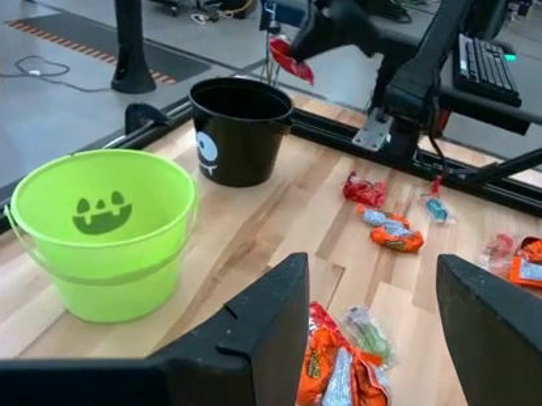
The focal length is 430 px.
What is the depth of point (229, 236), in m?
0.532
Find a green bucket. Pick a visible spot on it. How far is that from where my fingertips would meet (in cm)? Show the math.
Where the fingertips would meet: pixel (375, 272), depth ~ 11.0 cm
Green bucket: pixel (104, 204), depth ~ 45.1 cm
Ahead = object depth - fingertip depth = 45.1 - 11.0 = 34.1 cm
Right of the fingertips ~ -25.8 cm
Down from the fingertips ~ -1.1 cm
Distance = sqrt(ahead**2 + right**2 + down**2) = sqrt(34.1**2 + (-25.8)**2 + (-1.1)**2) = 42.8 cm
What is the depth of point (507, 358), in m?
0.071
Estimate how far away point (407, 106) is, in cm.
67.4
